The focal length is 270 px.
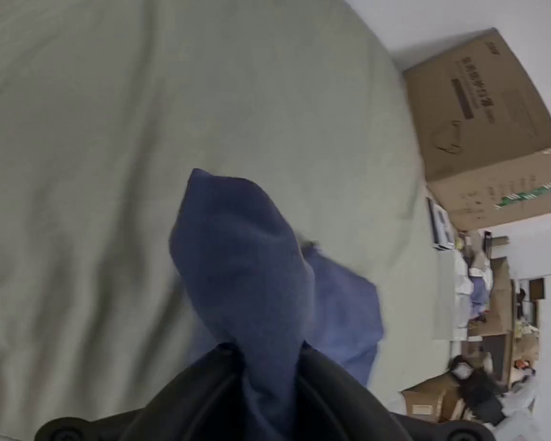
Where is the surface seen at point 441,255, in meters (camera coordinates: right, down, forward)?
(0.515, 0.111, 0.742)

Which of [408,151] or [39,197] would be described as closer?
[39,197]

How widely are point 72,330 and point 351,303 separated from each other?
1.123 ft

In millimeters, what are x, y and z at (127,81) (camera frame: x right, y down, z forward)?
(-149, -141, 224)

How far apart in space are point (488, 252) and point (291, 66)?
154.8cm

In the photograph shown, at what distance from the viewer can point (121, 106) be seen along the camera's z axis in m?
0.22

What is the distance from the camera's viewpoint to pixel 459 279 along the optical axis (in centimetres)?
69.0

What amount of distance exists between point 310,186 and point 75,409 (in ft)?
1.22

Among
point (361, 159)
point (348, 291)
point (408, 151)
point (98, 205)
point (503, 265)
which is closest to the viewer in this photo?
point (98, 205)

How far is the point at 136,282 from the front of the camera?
20.4cm

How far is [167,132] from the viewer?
0.25 m

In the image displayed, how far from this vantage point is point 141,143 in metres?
0.23

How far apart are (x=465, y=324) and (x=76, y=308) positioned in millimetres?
938

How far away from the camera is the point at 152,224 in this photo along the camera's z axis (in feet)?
0.73

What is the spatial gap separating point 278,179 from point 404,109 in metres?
0.76

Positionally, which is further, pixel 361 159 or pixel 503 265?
pixel 503 265

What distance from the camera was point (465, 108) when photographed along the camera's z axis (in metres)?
0.74

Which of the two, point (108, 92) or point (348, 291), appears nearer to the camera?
point (108, 92)

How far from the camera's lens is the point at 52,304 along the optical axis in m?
0.15

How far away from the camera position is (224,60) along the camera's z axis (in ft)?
1.04

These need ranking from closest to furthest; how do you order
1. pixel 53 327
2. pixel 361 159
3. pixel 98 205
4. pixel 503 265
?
pixel 53 327 < pixel 98 205 < pixel 361 159 < pixel 503 265

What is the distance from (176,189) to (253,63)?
23.5 cm

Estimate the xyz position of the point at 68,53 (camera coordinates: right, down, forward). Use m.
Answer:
(-0.204, -0.165, 0.182)
